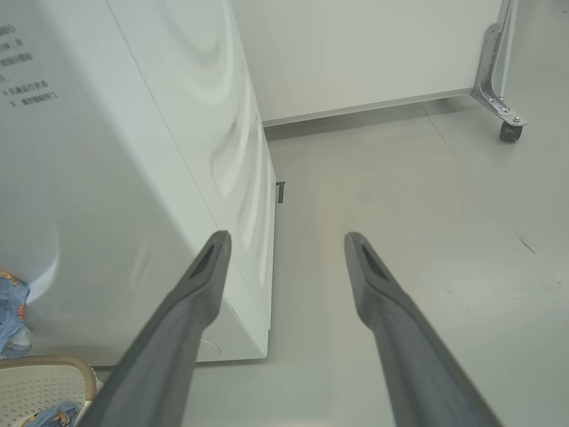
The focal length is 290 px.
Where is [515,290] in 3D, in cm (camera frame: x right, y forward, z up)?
(35.1, 44.9, -11.8)

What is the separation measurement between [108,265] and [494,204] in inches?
25.71

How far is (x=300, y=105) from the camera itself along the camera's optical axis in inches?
30.07

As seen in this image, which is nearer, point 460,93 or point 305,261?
point 305,261

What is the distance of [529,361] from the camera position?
379 mm

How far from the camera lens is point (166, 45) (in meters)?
0.23

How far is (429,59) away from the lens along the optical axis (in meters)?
0.71

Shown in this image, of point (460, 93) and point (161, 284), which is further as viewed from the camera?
point (460, 93)

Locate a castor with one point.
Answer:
(508, 128)

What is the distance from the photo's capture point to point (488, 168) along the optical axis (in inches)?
25.59

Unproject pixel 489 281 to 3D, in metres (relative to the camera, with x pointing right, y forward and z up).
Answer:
(0.322, 0.467, -0.108)

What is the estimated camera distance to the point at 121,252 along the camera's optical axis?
0.23 metres

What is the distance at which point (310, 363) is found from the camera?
0.42 m

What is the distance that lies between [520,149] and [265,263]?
25.35 inches

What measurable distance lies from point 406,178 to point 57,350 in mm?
712

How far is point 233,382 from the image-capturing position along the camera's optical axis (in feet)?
1.39

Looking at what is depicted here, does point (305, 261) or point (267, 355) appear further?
point (305, 261)

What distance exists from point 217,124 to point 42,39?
7.89 inches
